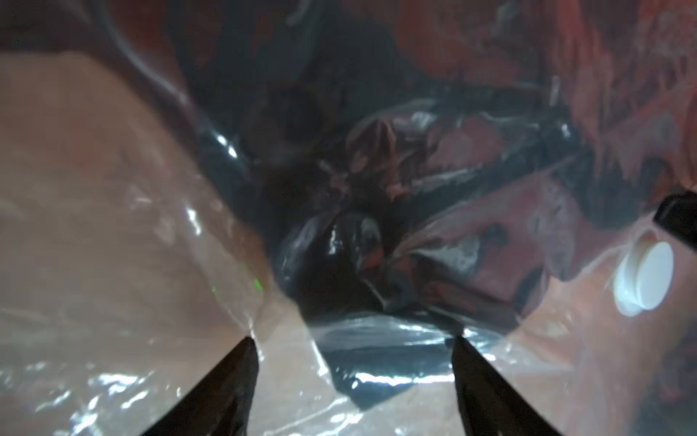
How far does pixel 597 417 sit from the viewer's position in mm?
237

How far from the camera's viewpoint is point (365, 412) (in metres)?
0.150

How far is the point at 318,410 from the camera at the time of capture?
5.53 inches

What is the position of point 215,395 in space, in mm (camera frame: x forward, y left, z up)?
(72, 40, -51)

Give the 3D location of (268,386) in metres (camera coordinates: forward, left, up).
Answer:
(0.130, 0.044, -0.087)

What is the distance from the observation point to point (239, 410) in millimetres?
88

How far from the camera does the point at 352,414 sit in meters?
0.147

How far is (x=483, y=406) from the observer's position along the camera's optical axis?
75mm

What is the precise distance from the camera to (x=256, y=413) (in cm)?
13.0

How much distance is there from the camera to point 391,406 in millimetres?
155

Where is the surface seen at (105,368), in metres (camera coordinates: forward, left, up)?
(0.108, 0.109, -0.065)

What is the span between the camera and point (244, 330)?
0.123m

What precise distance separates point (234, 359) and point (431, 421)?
0.498 ft
